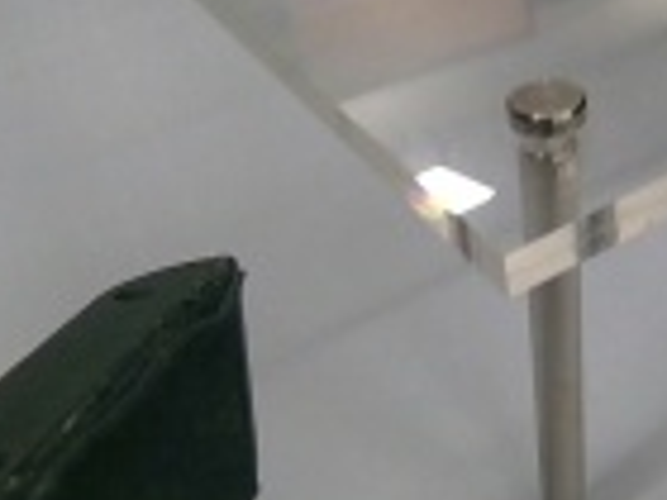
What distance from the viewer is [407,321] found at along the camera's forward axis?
0.163 metres

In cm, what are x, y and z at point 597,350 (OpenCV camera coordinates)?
(4.1, 1.6, 15.6)

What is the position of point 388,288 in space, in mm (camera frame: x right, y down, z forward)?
(9, 6, 167)

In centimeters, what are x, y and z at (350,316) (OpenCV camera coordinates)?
(0.3, 1.0, 16.5)

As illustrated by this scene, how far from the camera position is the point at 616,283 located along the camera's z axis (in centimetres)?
16.4

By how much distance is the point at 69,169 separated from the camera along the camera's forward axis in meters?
0.189

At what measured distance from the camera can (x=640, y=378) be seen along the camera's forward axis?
0.152 m

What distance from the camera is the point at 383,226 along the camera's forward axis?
17.5 cm

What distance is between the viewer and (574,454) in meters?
0.125

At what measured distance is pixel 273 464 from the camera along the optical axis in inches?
5.91

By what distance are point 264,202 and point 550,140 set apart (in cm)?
8.9

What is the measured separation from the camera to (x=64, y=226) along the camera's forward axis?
0.593 feet

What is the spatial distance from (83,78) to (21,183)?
0.026 meters

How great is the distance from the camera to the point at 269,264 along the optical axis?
17.2 centimetres
